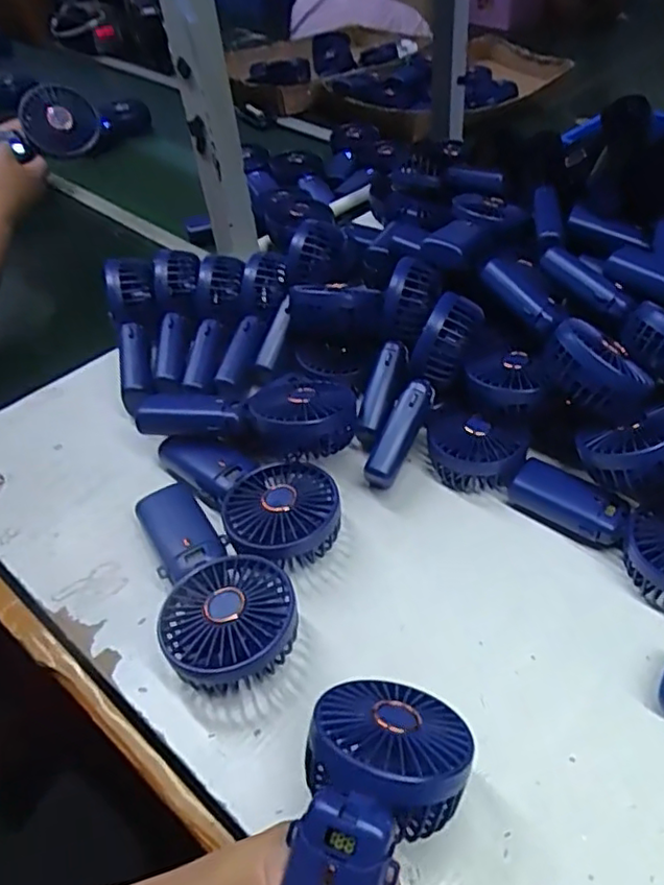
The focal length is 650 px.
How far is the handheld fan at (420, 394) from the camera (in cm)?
56.3
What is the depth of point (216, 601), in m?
0.44
